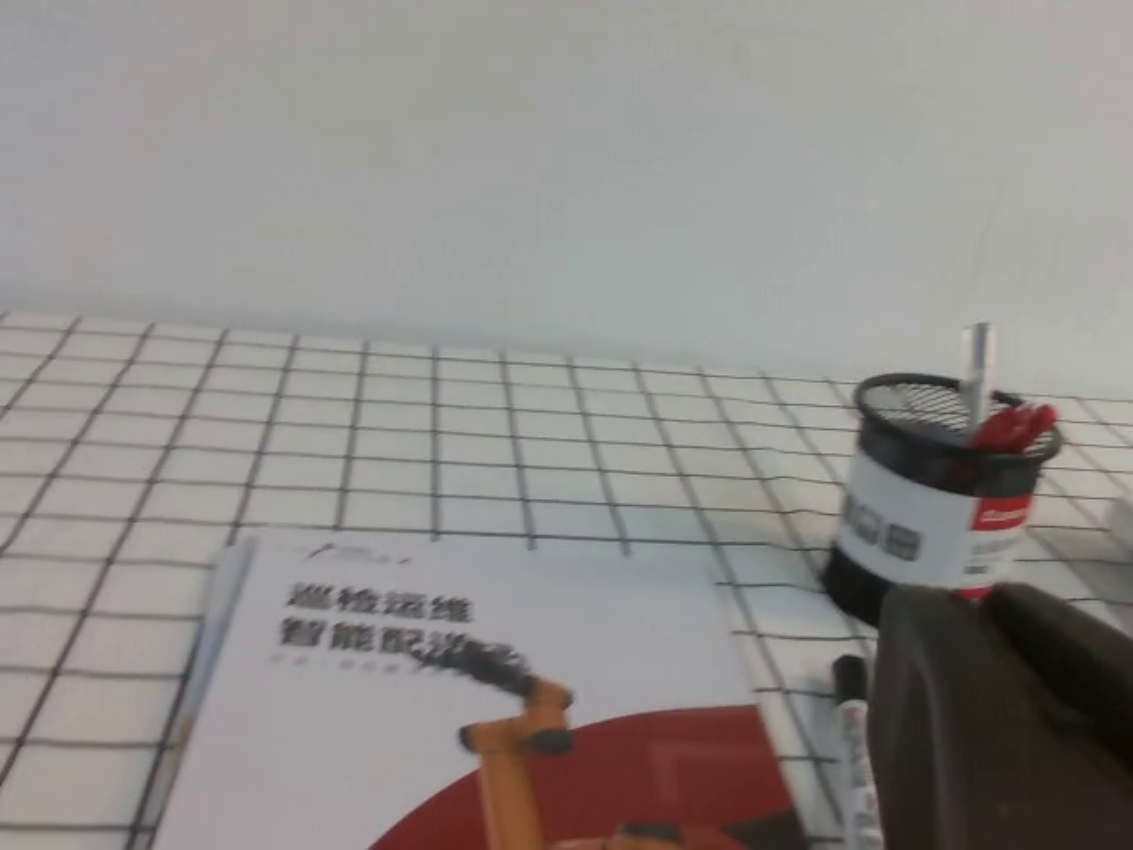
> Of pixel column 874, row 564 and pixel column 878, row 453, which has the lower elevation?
Pixel column 874, row 564 is lower.
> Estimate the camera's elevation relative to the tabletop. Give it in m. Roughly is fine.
The camera is at 0.27 meters.
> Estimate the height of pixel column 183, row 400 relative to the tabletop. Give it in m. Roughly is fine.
Its height is 0.00 meters.
